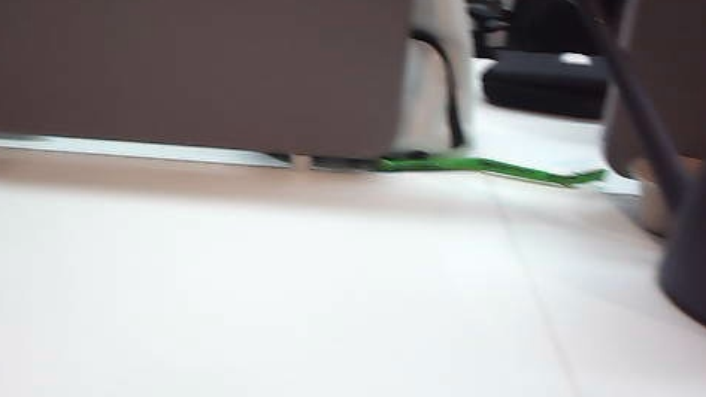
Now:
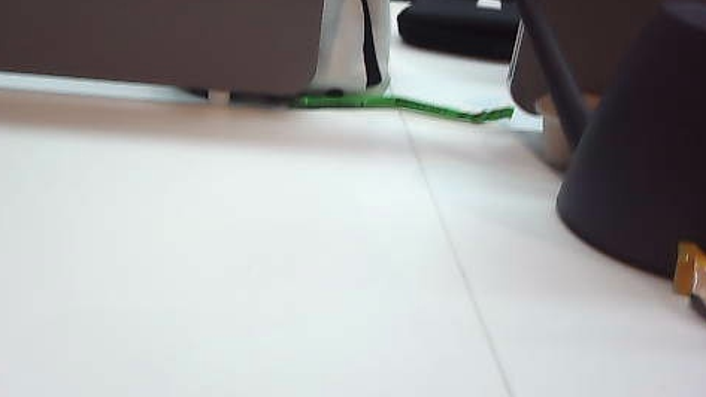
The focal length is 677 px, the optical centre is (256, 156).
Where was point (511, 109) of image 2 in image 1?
[604, 172]
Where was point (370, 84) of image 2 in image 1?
[454, 146]
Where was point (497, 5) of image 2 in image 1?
[585, 61]
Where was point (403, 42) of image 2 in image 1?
[487, 102]
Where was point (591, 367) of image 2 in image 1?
out of view
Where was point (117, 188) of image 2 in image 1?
[204, 254]
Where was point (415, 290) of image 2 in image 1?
[509, 366]
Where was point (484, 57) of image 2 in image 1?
[572, 115]
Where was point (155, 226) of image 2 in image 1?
[243, 292]
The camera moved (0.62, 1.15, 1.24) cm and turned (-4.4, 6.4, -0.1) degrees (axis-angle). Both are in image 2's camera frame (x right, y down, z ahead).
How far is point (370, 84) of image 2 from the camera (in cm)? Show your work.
Same point in image 1: (454, 146)
Lens distortion: small
With the camera's turn undone = (454, 146) rotated by (4.4, -6.4, 0.1) degrees = (375, 95)
Parallax in y = 95 - 84 = 11 px
Pixels from centre = 95 - 156 = -61 px
Depth = (focal length · move down - pixels from centre · move ahead) / parallax = (677 · 1.15 - (-61) · 1.24) / 11 = (778.55 - (-75.64)) / 11 = 854.19 / 11 = 77.7 cm
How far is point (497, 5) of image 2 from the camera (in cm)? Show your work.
Same point in image 1: (585, 61)
Lens distortion: small
With the camera's turn undone = (585, 61) rotated by (4.4, -6.4, 0.1) degrees = (500, 13)
Parallax in y = 13 - 5 = 8 px, too small to triangulate
Estimated depth ≈ 119.7 cm
